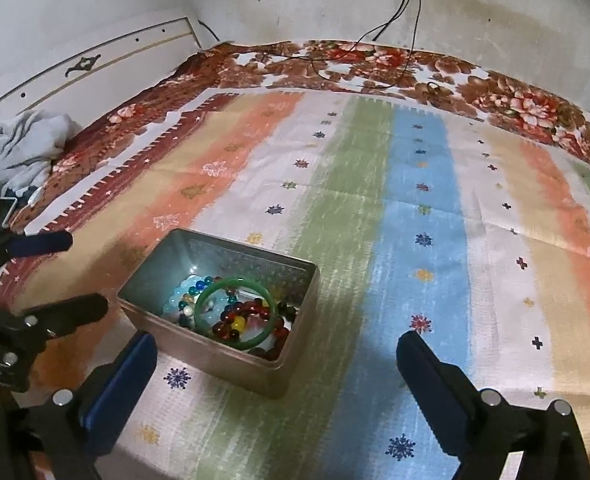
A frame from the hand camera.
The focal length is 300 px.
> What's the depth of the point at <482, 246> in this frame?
324 mm
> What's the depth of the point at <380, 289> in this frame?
288 mm
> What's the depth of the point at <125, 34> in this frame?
768 mm
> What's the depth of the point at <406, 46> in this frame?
872 mm
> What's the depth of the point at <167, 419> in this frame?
194 mm
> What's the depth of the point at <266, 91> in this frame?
744 mm
